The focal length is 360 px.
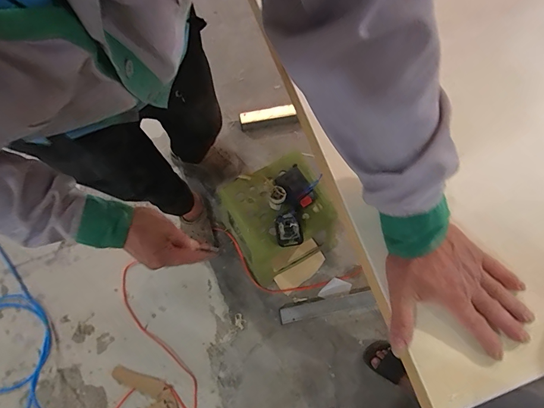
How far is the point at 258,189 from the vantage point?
3.292 feet

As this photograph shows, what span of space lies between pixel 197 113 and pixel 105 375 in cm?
91.2

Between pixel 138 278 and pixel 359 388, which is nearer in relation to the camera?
pixel 359 388

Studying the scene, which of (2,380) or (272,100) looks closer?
(2,380)

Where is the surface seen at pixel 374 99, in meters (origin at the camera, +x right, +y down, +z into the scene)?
(0.085, -0.084, 0.296)

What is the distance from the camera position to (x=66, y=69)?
0.265 meters

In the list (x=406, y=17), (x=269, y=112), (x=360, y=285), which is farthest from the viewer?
(x=269, y=112)

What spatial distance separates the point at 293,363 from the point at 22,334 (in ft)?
3.001

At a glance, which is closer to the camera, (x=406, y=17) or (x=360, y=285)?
(x=406, y=17)

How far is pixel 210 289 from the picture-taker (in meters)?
1.223

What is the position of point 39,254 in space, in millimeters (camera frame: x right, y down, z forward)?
(-825, 186, 1306)

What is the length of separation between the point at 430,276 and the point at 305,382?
899mm

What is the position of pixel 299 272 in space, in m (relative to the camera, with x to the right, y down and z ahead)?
(0.099, 0.242, 1.222)

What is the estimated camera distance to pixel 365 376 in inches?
43.05

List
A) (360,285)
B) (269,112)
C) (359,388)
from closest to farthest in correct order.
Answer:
(359,388) → (360,285) → (269,112)

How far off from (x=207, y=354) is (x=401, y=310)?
36.83 inches

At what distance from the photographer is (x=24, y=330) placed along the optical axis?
1.207m

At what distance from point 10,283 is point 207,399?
80.3 centimetres

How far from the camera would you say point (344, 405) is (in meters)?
1.054

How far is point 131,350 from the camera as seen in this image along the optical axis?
117.2cm

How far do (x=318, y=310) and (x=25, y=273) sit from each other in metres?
1.025

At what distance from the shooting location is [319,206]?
3.207 feet

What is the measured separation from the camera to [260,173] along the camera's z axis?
3.398ft
